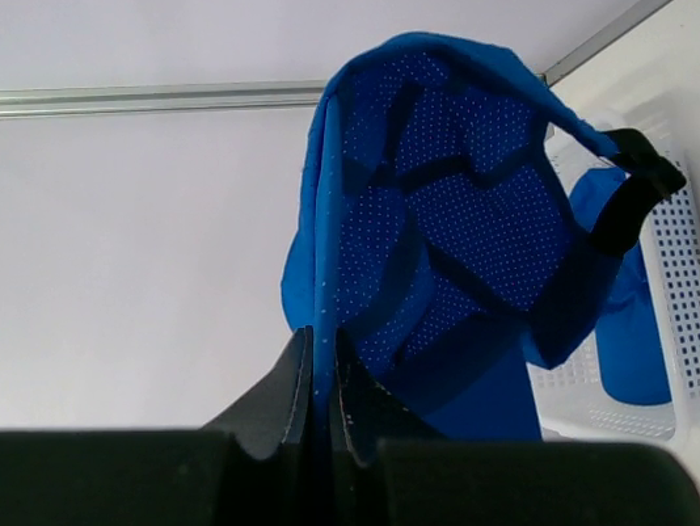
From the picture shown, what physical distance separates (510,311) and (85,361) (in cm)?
62.8

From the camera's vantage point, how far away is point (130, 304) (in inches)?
27.33

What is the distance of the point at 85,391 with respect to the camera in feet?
2.206

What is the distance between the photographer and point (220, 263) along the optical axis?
28.46 inches

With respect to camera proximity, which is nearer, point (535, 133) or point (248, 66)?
point (535, 133)

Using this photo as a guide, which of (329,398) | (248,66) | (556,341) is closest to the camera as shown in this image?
(329,398)

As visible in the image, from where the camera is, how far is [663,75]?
1.931 ft

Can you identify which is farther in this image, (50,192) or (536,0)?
(50,192)

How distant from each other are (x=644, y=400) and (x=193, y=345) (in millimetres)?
570

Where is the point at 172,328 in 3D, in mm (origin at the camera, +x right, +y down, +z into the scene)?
(-249, 92, 702)

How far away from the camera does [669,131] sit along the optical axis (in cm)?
58.5

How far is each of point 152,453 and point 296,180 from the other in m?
0.738

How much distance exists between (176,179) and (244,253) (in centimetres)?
14.3

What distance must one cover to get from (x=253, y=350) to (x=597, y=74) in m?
0.595

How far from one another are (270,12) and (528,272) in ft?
1.525

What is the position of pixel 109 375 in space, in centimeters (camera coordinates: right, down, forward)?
(-33.1, 15.5, 68.0)

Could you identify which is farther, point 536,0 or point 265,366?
point 265,366

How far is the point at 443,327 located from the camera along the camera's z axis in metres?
0.228

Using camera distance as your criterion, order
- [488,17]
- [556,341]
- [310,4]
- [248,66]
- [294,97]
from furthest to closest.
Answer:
[294,97] → [248,66] → [488,17] → [310,4] → [556,341]

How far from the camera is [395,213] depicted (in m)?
0.210

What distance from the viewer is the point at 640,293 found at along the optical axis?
577mm

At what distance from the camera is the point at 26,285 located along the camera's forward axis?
671 mm

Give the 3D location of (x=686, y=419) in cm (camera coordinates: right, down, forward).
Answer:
(30.1, 14.0, 46.4)
